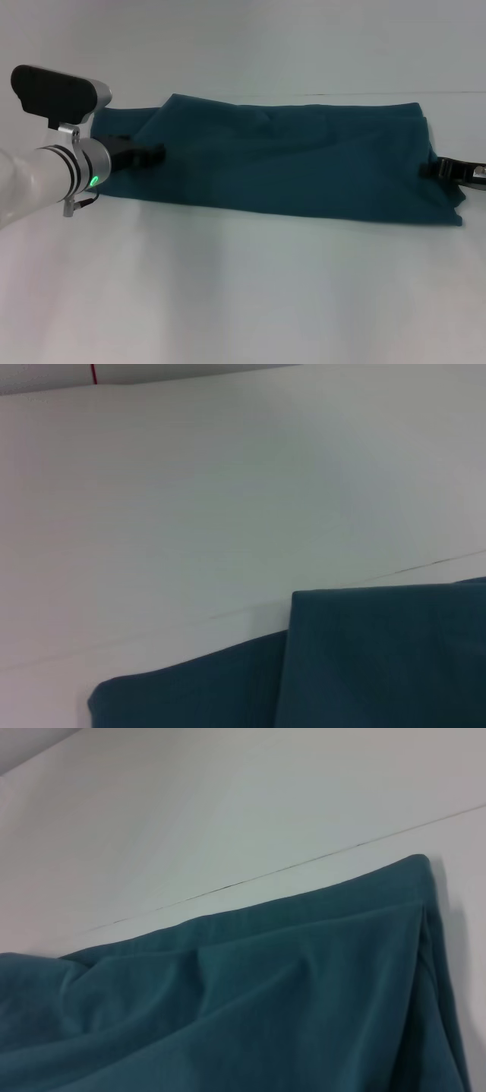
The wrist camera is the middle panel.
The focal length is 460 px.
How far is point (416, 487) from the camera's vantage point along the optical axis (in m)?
0.449

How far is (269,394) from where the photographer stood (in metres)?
0.698

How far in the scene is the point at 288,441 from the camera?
0.553 m

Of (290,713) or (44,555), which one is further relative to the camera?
(44,555)

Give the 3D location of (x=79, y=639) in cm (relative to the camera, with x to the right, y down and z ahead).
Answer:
(-10.1, 5.8, 29.7)

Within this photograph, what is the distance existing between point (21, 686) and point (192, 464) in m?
0.305

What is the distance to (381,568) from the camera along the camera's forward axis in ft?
1.140

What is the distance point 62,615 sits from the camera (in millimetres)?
316

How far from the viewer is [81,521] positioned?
0.416 meters

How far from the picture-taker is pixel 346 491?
0.449 m

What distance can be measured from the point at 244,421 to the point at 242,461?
0.408ft

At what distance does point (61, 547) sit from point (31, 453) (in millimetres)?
215

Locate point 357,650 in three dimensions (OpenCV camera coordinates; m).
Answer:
(0.072, 0.061, 0.280)

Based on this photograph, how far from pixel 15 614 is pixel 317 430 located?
408mm

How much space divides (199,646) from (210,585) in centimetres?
6.0

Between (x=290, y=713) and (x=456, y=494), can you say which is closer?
(x=290, y=713)

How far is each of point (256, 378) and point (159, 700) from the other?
0.627m

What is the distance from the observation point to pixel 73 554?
375 mm

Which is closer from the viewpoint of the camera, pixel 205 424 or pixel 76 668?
pixel 76 668

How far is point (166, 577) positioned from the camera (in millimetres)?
346

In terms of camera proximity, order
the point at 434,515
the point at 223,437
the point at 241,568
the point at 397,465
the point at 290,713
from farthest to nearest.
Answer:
the point at 223,437
the point at 397,465
the point at 434,515
the point at 241,568
the point at 290,713

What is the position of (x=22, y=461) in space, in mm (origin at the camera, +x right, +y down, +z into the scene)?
(-242, -99, 526)

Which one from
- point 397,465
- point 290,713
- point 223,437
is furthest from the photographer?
point 223,437
